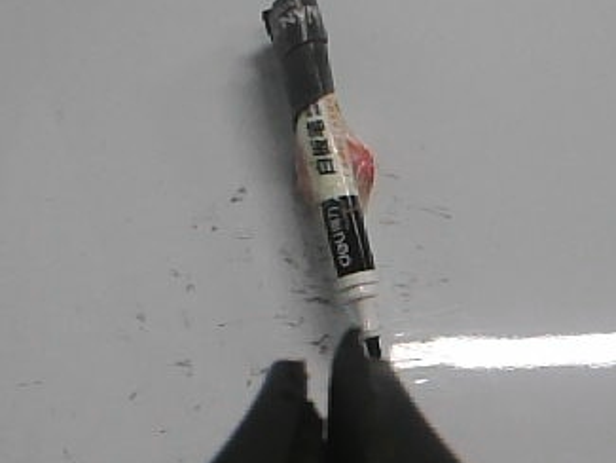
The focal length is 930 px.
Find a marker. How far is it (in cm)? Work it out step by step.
Pixel: (336, 169)
Edge pixels: (300, 183), (372, 165)
Span in the image = √((372 − 300)² + (183 − 165)²) = 74 px
True span ≈ 2.8 cm
Distance = focal length × true span ÷ span in the image = 930 × 2.8 ÷ 74 = 35.2 cm
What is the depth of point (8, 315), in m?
0.345
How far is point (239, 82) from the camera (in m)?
0.365
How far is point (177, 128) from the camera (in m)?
0.361
